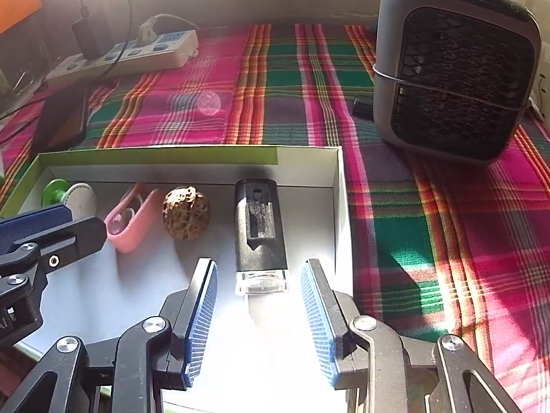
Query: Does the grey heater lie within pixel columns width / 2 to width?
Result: yes
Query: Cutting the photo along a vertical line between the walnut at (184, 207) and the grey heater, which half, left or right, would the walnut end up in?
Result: left
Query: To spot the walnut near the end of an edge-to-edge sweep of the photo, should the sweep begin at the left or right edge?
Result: right
